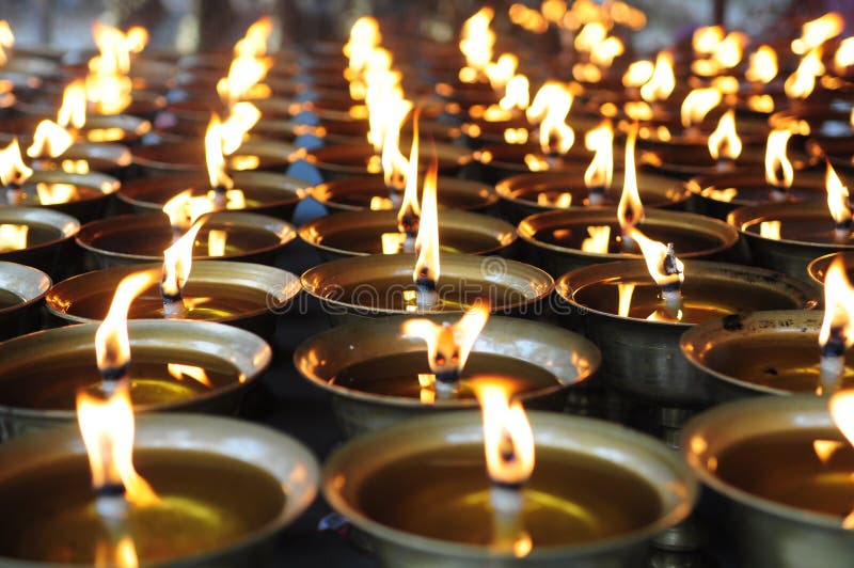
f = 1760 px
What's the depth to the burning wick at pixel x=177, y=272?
65.3 cm
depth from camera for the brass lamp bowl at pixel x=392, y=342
60.7 cm
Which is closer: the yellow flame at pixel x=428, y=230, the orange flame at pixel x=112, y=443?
The orange flame
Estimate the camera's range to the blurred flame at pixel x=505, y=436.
49.3 cm
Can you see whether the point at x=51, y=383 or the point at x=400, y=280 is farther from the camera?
The point at x=400, y=280
